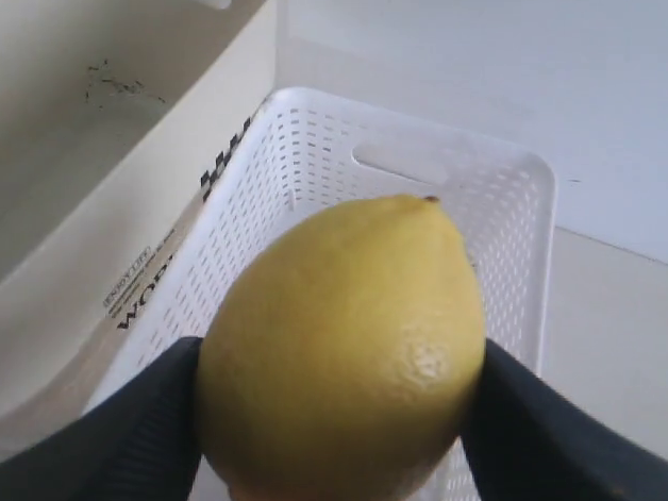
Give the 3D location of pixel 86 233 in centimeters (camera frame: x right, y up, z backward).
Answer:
(-7.8, 0.5, -16.6)

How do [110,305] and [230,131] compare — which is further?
[230,131]

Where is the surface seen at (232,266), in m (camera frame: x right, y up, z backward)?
(-0.052, -0.008, -0.270)

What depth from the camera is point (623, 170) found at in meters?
0.28

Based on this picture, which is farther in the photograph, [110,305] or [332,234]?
[110,305]

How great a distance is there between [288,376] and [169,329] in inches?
5.60

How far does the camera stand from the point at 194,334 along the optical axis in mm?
245

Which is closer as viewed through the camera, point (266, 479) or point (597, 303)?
point (266, 479)

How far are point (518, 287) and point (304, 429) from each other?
174 millimetres

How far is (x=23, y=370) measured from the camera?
17.6 cm

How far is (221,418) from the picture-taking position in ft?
0.30

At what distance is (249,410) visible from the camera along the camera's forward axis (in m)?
0.09

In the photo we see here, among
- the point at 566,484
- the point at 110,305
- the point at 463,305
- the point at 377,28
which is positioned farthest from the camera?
the point at 377,28

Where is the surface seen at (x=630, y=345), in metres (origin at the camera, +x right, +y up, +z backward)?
(0.167, -0.053, -0.302)

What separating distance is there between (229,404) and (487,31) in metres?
0.23

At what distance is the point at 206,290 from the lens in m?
0.24

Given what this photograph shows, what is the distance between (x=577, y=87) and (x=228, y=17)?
186 mm

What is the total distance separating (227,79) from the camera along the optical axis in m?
0.21

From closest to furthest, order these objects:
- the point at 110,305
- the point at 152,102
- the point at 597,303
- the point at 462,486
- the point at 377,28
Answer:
the point at 110,305 → the point at 462,486 → the point at 377,28 → the point at 597,303 → the point at 152,102

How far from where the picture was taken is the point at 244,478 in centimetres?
9.2

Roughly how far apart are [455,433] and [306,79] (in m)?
0.27

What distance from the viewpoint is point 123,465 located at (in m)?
0.07
